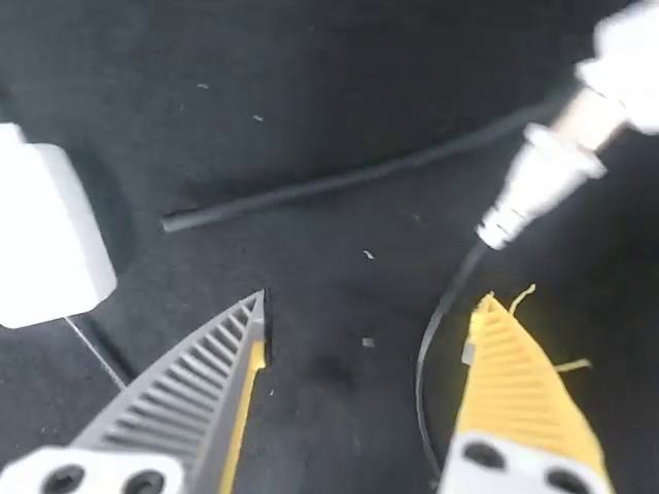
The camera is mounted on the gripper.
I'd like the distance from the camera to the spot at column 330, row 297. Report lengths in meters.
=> Approximately 0.164 m.
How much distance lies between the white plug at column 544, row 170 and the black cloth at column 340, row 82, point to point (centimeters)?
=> Approximately 7.0 cm.
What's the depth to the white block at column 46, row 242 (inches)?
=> Approximately 5.3 in.
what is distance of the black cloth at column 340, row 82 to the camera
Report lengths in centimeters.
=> Approximately 14.0 cm.
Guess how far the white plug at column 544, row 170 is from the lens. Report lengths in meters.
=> Approximately 0.148 m.
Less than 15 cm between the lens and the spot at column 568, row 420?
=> Yes.
